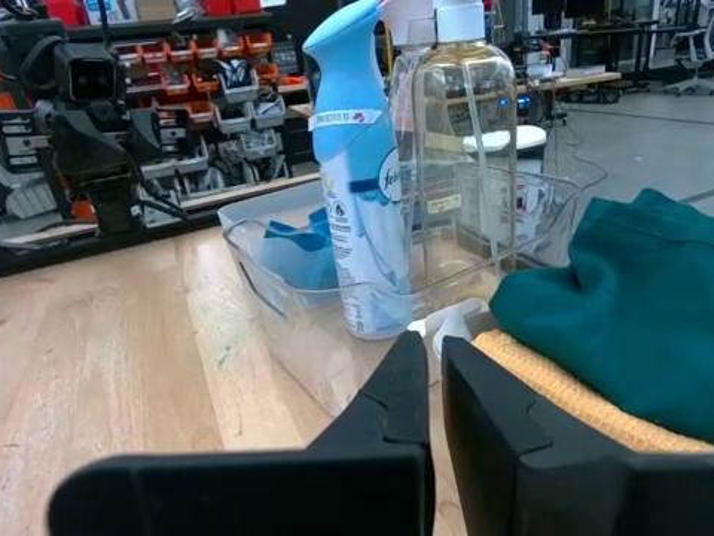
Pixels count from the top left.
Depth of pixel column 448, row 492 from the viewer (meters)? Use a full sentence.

The estimated depth of pixel column 448, row 492 from the camera is 0.26 meters.

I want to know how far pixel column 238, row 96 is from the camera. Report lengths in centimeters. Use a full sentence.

The distance from the camera to pixel column 238, row 96 is 221 centimeters.

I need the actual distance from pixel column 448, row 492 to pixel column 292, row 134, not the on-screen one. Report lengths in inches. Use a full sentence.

As the crow flies, pixel column 448, row 492 to pixel column 292, row 134 is 97 inches.

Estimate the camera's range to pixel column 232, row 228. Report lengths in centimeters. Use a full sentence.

In camera coordinates, pixel column 232, row 228 has a depth of 50 centimeters.

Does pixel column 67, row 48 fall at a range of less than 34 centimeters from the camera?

No.

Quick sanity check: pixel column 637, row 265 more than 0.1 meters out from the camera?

Yes.

